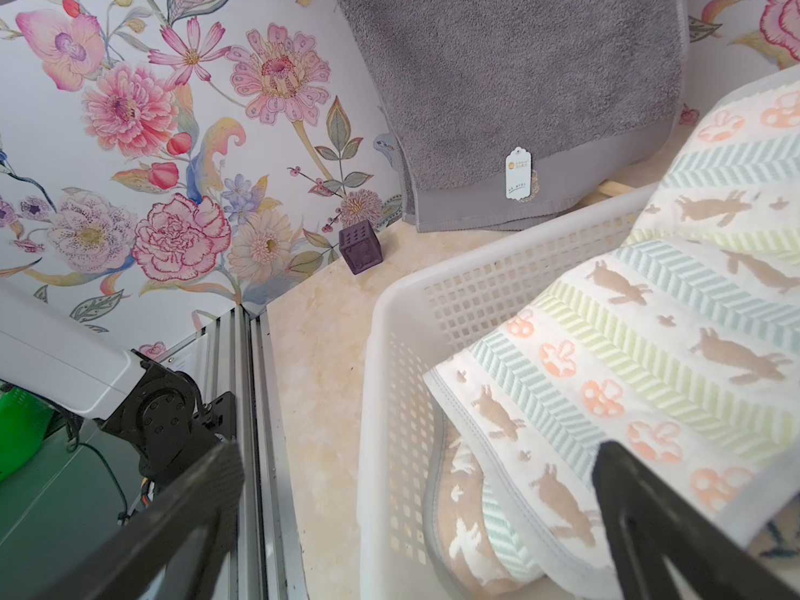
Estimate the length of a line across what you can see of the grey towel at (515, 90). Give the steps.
True size ≈ 37.9 cm
Endpoints: (378, 90), (680, 90)
Size in pixels = 680 − 378 = 302 px
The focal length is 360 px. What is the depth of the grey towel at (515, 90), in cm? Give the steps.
Depth = focal length × true size / size in pixels = 360 × 37.9 / 302 = 45.2 cm
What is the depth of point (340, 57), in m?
0.608
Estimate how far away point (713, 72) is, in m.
0.488
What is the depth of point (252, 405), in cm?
49.8
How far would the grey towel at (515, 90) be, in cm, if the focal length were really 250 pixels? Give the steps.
Depth = focal length × true size / size in pixels = 250 × 37.9 / 302 = 31.4 cm
